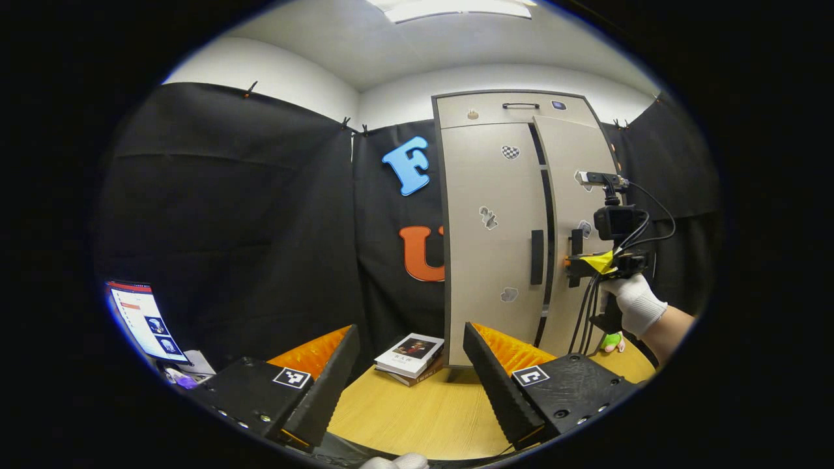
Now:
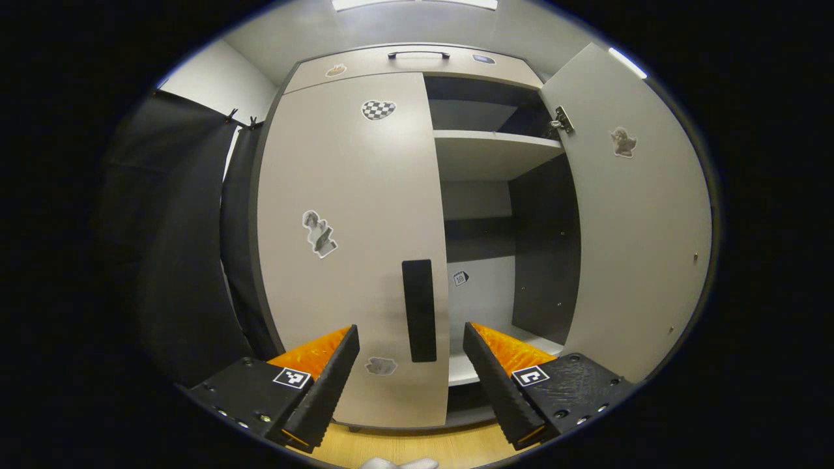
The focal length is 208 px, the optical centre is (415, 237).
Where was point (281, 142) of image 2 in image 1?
[457, 167]
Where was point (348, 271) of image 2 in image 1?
[503, 237]
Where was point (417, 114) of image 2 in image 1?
[531, 157]
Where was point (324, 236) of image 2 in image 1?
[491, 219]
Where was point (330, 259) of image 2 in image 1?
[493, 230]
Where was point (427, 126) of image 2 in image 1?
[537, 164]
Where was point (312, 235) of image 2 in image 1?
[484, 218]
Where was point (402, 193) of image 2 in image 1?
[528, 200]
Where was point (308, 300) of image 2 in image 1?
[479, 253]
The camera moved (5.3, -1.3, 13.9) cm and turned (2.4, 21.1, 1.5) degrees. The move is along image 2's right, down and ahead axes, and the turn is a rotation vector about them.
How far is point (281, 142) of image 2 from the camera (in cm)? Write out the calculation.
In image 1: (457, 167)
Lens distortion: too large to triangulate
Depth ~ 11.1 cm
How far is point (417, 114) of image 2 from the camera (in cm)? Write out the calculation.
In image 1: (531, 157)
Lens distortion: too large to triangulate
Depth ~ 12.0 cm
